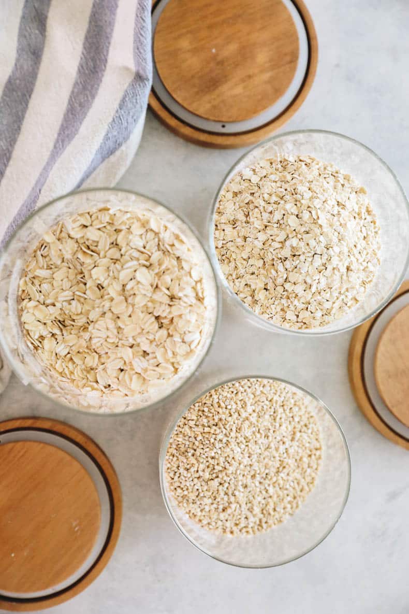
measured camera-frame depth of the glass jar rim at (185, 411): 365 millimeters
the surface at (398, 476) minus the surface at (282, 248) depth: 66 millimeters
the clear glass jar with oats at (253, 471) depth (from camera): 380 millimeters
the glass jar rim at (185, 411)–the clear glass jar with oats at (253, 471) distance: 51 millimeters
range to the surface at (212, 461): 377 millimeters
